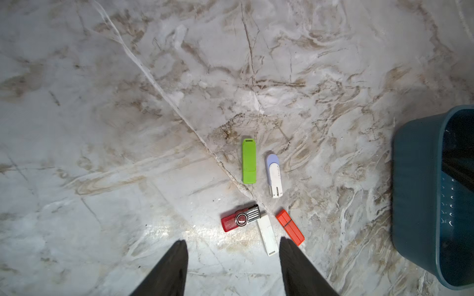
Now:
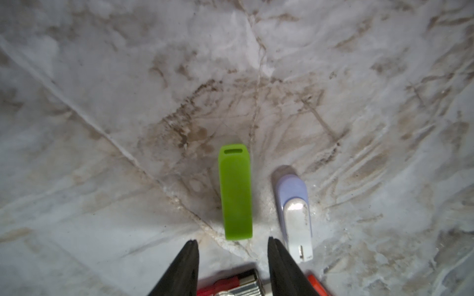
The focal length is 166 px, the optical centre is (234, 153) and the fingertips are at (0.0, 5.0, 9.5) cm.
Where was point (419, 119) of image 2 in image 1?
[318, 134]
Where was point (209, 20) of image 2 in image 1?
[241, 92]
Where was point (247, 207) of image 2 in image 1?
[254, 167]
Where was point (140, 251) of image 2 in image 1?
[199, 192]
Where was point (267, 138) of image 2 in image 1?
[261, 137]
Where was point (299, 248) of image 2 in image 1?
[276, 188]
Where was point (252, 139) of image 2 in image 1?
[255, 138]
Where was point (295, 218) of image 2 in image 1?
[274, 172]
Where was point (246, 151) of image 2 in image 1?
[254, 141]
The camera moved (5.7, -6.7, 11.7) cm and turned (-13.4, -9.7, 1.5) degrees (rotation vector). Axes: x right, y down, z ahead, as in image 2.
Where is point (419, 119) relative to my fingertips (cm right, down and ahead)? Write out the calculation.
In image 1: (318, 134)
Lens distortion: small
Without the rotation = (318, 134) rotated by (13.4, 9.7, -1.5) degrees = (363, 85)
Shift in x = 363 - 419 = -56 px
Pixels from centre = 363 - 234 = 129 px
Depth = (focal length × move right - pixels from centre × move ahead) / shift = (166 × 5.7 - 129 × 11.7) / (-56) = (946.2 - 1509.3) / (-56) = -563.1 / (-56) = 10.1 cm
Right of the camera = (x - centre x) × depth / focal length = (419 - 234) × 10.1 / 166 = 11.3 cm
Down from the camera = (y - centre y) × depth / focal length = (119 - 153) × 10.1 / 166 = -2.1 cm
From the fingertips = (right, down, depth) - fingertips = (11.3, -2.1, 10.1) - (0.0, 5.0, 9.5) = (11.3, -7.1, 0.6) cm
Between the fingers? no
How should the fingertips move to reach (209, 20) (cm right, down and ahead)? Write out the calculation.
In image 1: (241, 92)
Lens distortion: small
Without the rotation = (241, 92) rotated by (13.4, 9.7, -1.5) degrees = (270, 40)
Shift in x = 270 - 209 = 61 px
Pixels from centre = 270 - 234 = 36 px
Depth = (focal length × move right - pixels from centre × move ahead) / shift = (166 × 5.7 - 36 × 11.7) / 61 = (946.2 - 421.2) / 61 = 525 / 61 = 8.6 cm
Right of the camera ≈ -1.3 cm
Down from the camera ≈ -6.4 cm
From the fingertips = (right, down, depth) - fingertips = (-1.3, -6.4, 8.6) - (0.0, 5.0, 9.5) = (-1.3, -11.4, -0.9) cm
Between the fingers? no
